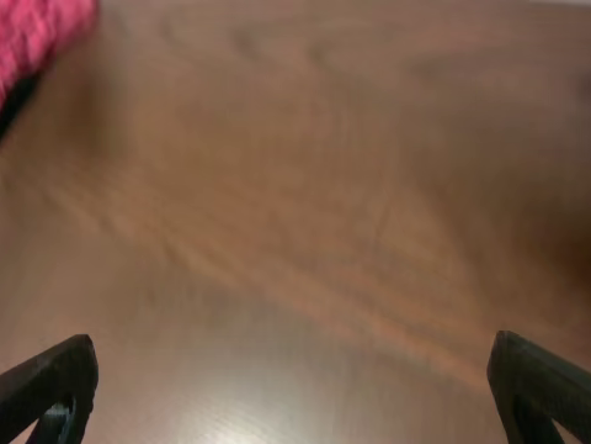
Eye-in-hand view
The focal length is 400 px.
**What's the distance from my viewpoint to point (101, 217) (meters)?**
0.399 meters

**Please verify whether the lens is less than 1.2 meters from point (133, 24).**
yes

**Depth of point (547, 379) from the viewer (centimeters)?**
7.6 centimeters

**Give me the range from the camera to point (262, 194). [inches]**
14.2 inches

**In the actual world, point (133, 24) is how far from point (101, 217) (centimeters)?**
25.2 centimeters

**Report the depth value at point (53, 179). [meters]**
0.433 meters

